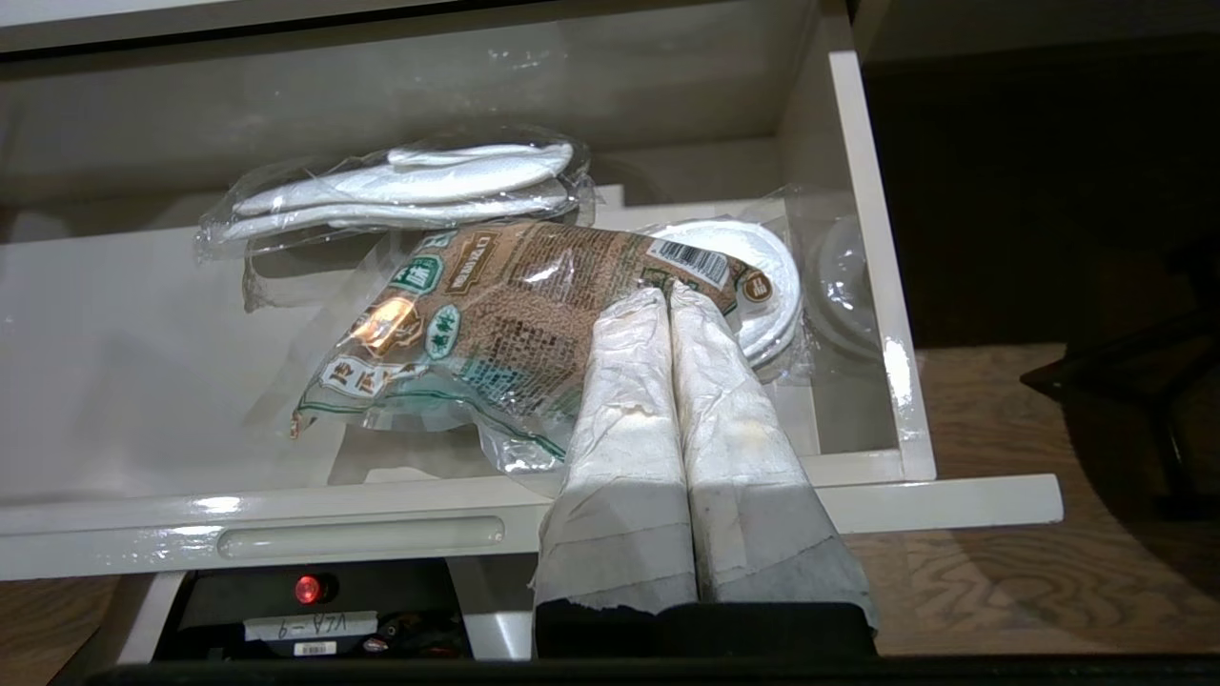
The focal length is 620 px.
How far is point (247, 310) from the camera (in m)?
0.50
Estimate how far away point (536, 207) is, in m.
0.42
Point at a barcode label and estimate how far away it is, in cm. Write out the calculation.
Pixel: (705, 263)
Edges: (657, 240), (726, 275)
Size in pixels = √((726 − 657)² + (275 − 240)²) = 77 px
Actual size ≈ 4.7 cm
Distance = focal length × actual size / size in pixels = 620 × 4.7 / 77 = 37.8 cm
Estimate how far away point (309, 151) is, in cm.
47.5
